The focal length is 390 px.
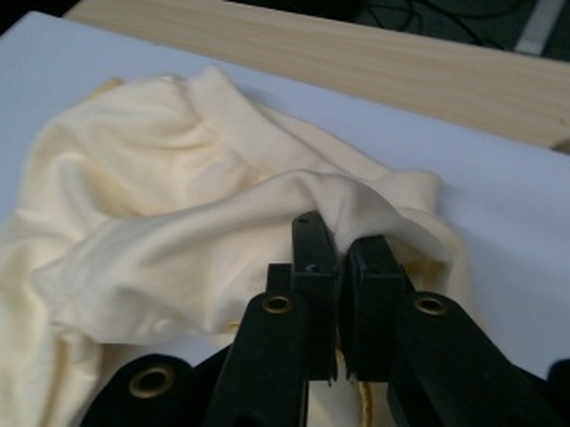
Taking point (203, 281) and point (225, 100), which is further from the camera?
point (225, 100)

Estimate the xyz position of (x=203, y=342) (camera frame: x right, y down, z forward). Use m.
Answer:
(-0.042, 0.068, 0.203)

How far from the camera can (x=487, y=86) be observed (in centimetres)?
27.1

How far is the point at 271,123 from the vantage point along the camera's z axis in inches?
8.96

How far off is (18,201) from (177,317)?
0.174m

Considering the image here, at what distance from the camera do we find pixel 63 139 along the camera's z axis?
258 millimetres

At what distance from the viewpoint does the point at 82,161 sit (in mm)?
253

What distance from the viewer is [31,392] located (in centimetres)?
19.3

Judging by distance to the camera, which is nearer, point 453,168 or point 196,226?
point 196,226

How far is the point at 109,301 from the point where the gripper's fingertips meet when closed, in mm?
105

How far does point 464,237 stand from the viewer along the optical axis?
7.90 inches

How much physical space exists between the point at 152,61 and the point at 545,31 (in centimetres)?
132.7

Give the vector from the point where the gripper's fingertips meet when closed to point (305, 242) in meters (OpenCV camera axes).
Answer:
(-0.006, 0.000, -0.024)

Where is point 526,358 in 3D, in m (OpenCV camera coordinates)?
(0.106, 0.064, 0.167)

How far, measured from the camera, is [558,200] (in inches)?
7.79

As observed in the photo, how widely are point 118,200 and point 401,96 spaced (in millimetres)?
209

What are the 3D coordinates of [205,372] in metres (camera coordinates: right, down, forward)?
(-0.013, 0.025, 0.062)

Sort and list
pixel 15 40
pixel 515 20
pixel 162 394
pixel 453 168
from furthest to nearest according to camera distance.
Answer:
pixel 515 20 → pixel 15 40 → pixel 453 168 → pixel 162 394

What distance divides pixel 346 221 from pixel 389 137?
164 mm

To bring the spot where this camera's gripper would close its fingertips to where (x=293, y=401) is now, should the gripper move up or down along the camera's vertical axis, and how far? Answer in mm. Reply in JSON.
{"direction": "down", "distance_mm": 18}

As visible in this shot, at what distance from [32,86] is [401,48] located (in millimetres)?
339

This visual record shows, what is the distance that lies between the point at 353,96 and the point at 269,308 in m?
0.226

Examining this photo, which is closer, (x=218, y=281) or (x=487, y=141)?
(x=218, y=281)

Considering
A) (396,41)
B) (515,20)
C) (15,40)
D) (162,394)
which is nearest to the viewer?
(162,394)

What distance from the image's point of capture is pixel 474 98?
0.269 meters

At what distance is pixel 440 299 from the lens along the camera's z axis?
0.070m

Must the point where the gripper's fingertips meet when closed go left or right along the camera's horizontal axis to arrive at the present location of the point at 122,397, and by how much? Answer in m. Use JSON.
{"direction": "left", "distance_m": 0.033}
